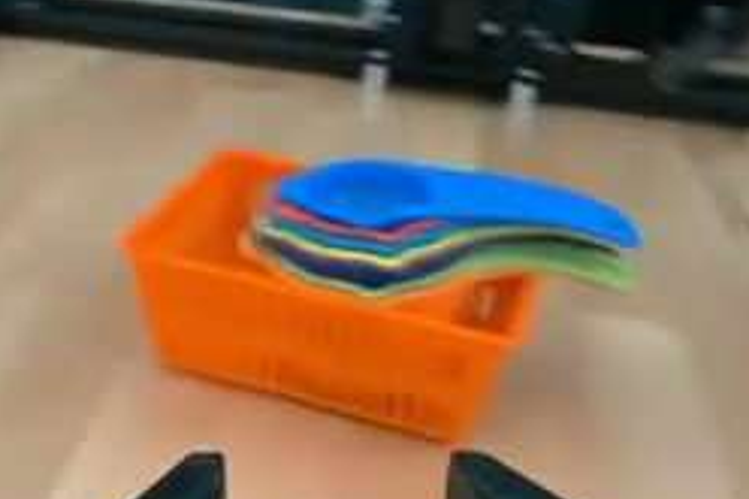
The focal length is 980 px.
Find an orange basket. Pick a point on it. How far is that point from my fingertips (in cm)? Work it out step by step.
Where the fingertips would meet: pixel (332, 489), depth ≈ 11.0 cm
Orange basket: pixel (391, 364), depth ≈ 35.2 cm
Ahead = object depth − fingertip depth = 35.2 − 11.0 = 24.2 cm
Right of the fingertips ≈ 4.4 cm
Down from the fingertips ≈ -0.3 cm
Straight-line distance = √(ahead² + right² + down²) = √(24.2² + 4.4² + (-0.3)²) = 24.6 cm
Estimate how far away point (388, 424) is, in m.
0.378
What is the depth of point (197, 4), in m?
0.841
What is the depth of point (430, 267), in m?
0.350
